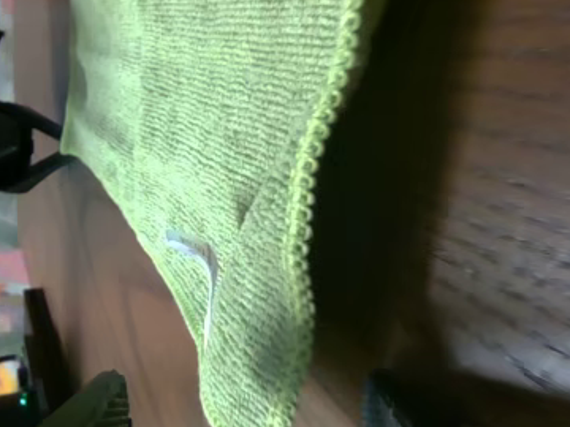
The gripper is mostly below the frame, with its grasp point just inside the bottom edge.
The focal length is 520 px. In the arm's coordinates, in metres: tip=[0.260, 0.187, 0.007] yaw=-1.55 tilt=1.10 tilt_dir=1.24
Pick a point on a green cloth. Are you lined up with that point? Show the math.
Green cloth: pixel (219, 35)
Going straight down, the gripper lands at: (262, 403)
Offset right in the picture ≈ -0.053 m
Offset up in the picture ≈ 0.080 m
Picture right, in the arm's axes = (cos(yaw), sin(yaw)) = (cos(-1.55), sin(-1.55)) = (0.021, -1.000)
Picture up, in the arm's axes = (-sin(yaw), cos(yaw)) = (1.000, 0.021)
Move = offset right × picture right + offset up × picture up = -0.053 × (0.021, -1.000) + 0.080 × (1.000, 0.021) = (0.079, 0.055) m
New position = tip + move = (0.260, 0.187) + (0.079, 0.055) = (0.339, 0.242) m
Distance to move = √(0.079² + 0.055²) = 0.096 m
Lined up (within 0.02 m)? 0.096 ≥ 0.02, so no
